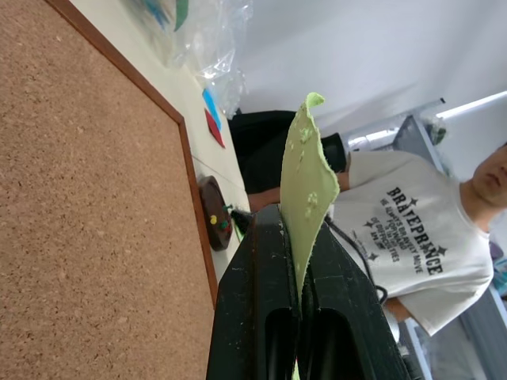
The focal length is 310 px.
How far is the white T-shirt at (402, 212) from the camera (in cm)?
85.0
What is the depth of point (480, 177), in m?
0.808
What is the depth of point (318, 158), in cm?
6.6
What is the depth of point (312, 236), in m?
0.064
